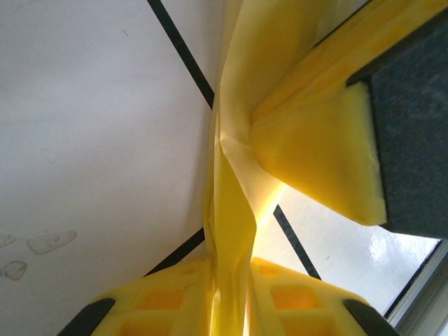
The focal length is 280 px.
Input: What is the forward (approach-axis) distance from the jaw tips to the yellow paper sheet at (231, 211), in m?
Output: 0.007 m
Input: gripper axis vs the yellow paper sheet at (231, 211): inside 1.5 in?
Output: yep
